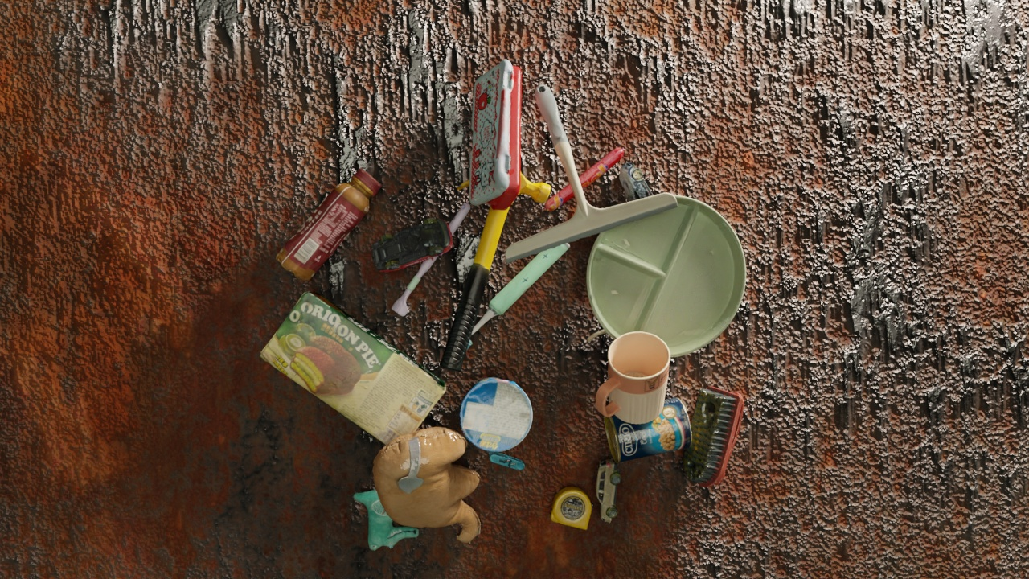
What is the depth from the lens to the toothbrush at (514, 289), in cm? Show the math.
Edges: (472, 335), (564, 243)
Physical size across the line of sight ≈ 19.0 cm
Size in pixels = √((564 − 472)² + (335 − 243)²) = 130 px
Focal length ≈ 740 px
Distance = focal length × physical size ÷ size in pixels = 740 × 19.0 ÷ 130 = 108.2 cm
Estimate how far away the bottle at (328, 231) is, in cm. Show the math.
Edges: (372, 176), (289, 271)
Physical size across the line of sight ≈ 17.8 cm
Size in pixels = √((372 − 289)² + (271 − 176)²) = 126 px
Distance = focal length × physical size ÷ size in pixels = 740 × 17.8 ÷ 126 = 104.5 cm
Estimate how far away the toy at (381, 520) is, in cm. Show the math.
Edges: (373, 490), (391, 548)
Physical size across the line of sight ≈ 8.9 cm
Size in pixels = √((391 − 373)² + (548 − 490)²) = 61 px
Distance = focal length × physical size ÷ size in pixels = 740 × 8.9 ÷ 61 = 108.0 cm
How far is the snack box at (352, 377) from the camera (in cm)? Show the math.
Edges: (281, 323), (424, 420)
Physical size across the line of sight ≈ 24.4 cm
Size in pixels = √((424 − 281)² + (420 − 323)²) = 173 px
Distance = focal length × physical size ÷ size in pixels = 740 × 24.4 ÷ 173 = 104.4 cm
